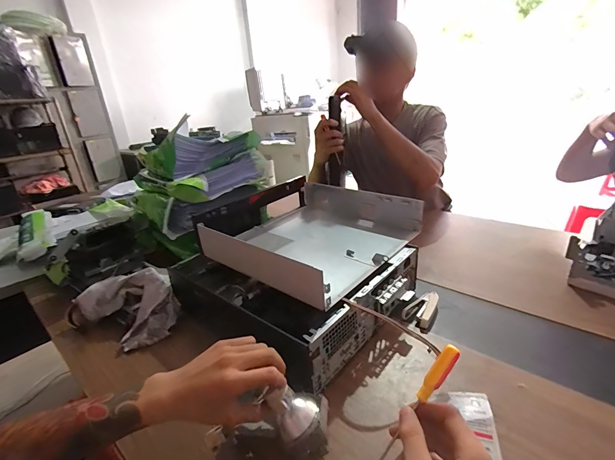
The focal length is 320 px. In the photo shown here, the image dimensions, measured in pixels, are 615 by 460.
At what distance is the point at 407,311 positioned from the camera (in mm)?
589

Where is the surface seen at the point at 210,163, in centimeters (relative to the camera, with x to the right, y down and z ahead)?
(-24.8, -16.9, 81.8)

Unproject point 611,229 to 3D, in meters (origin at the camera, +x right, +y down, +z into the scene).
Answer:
(0.680, -0.001, 0.717)

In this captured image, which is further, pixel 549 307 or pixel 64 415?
pixel 549 307

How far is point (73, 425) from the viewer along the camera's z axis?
1.116 feet

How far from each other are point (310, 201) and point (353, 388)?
51.0 cm

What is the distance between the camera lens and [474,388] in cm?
44.5

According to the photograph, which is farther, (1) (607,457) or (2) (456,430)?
(1) (607,457)

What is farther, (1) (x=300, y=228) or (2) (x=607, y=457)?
(1) (x=300, y=228)

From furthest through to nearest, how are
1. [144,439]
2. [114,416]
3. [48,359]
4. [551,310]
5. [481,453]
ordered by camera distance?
[48,359], [551,310], [144,439], [114,416], [481,453]

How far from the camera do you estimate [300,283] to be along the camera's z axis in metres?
0.479

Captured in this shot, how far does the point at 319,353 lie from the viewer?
1.414ft

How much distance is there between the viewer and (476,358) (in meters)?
0.491

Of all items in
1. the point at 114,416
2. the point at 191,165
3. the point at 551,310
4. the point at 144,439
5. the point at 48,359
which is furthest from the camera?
the point at 48,359

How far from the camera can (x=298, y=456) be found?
37.2 centimetres

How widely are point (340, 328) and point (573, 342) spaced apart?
0.365 metres

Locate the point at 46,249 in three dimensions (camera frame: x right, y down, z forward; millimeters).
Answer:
(-653, 49, 802)

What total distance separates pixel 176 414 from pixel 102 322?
1.320 ft

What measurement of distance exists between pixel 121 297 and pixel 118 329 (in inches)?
2.69

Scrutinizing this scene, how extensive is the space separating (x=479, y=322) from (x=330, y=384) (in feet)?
0.962

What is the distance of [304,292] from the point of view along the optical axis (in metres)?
0.485

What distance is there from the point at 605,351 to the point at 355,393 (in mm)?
383

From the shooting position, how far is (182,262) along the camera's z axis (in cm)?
67.1
